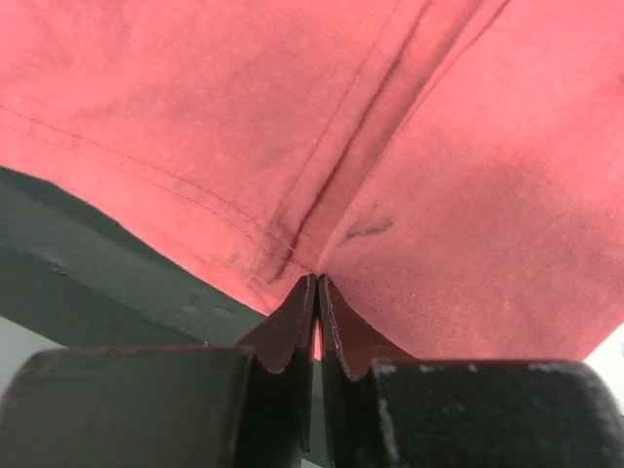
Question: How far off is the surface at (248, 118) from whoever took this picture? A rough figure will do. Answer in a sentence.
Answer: From the lens, the surface at (248, 118) is about 0.14 m away.

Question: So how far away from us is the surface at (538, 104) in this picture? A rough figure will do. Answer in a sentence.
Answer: From where the picture was taken, the surface at (538, 104) is about 0.13 m away.

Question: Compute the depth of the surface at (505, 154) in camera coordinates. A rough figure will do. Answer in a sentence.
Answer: Measured from the camera, the surface at (505, 154) is 0.13 m away.

